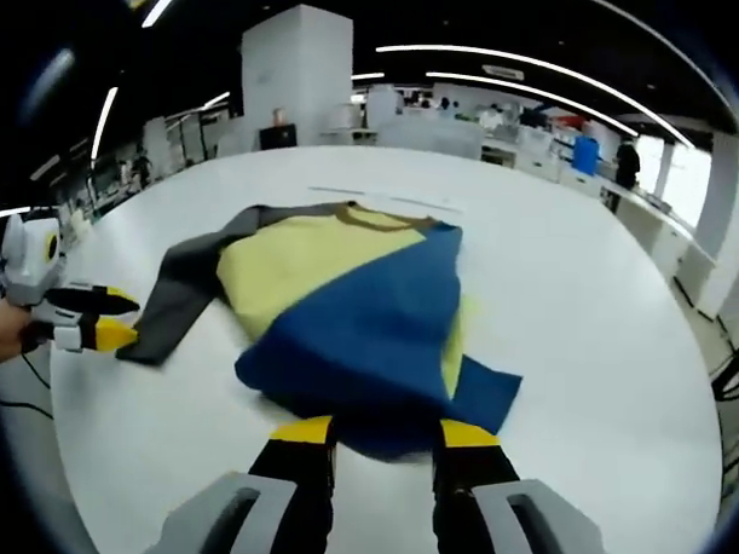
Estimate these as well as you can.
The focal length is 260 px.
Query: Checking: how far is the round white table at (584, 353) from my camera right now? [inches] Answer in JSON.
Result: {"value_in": 5.7}
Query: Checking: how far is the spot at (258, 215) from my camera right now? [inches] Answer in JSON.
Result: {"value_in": 13.9}
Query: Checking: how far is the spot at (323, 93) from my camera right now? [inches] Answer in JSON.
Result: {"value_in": 102.6}
